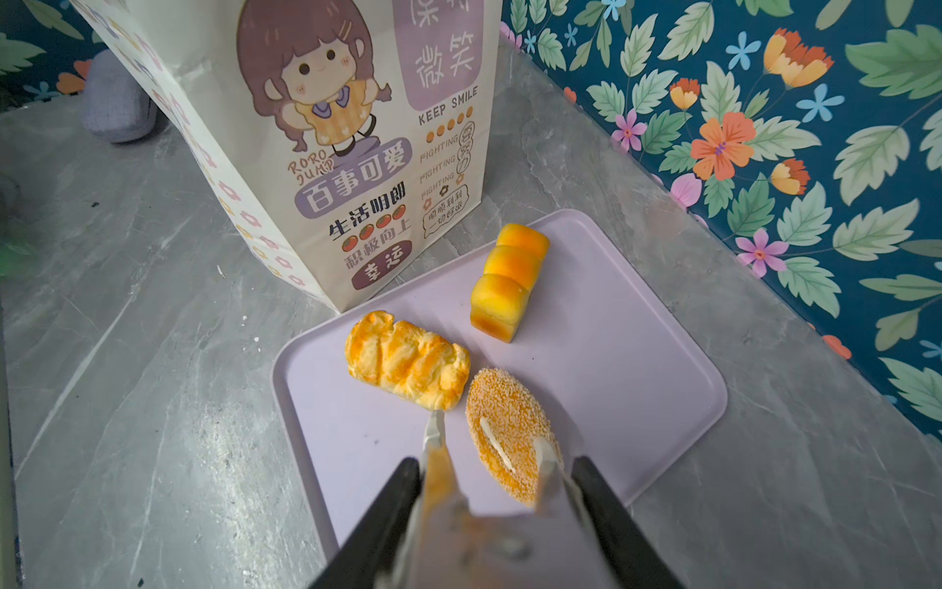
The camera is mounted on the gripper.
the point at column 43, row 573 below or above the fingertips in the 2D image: Below.
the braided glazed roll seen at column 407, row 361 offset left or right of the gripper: 7cm left.
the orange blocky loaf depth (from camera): 30cm.
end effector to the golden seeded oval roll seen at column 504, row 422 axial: 13cm.
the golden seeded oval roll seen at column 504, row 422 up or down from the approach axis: Down.
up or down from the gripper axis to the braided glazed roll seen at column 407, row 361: Down.
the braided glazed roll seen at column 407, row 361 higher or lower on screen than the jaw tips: Higher.
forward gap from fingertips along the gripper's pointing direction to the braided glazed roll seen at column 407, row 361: 16cm.
